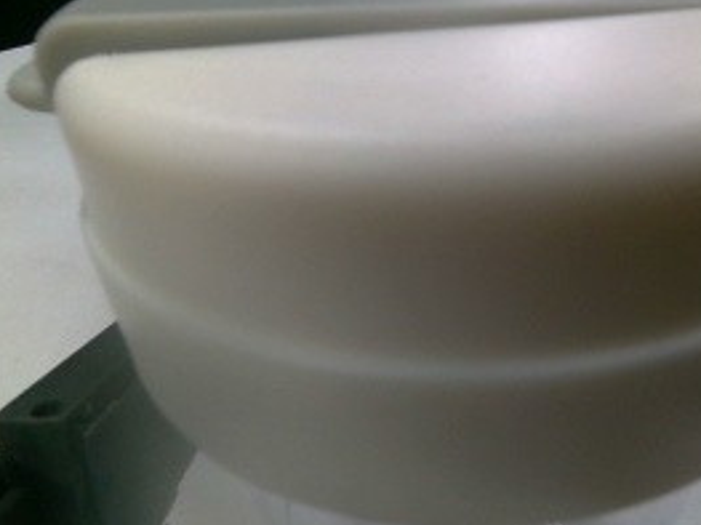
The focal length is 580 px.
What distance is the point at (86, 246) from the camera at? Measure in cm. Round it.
26 cm

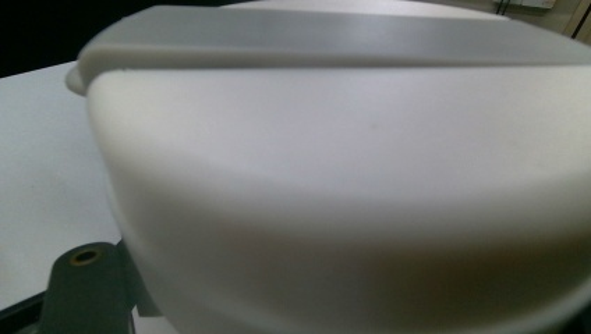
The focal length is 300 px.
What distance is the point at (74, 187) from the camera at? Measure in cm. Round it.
19 cm

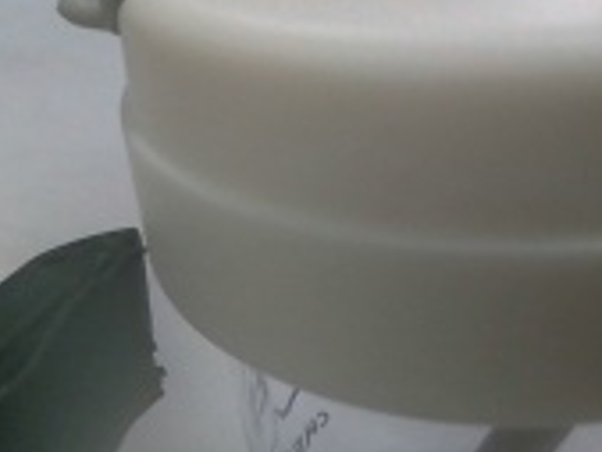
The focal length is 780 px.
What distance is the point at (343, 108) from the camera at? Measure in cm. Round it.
5 cm

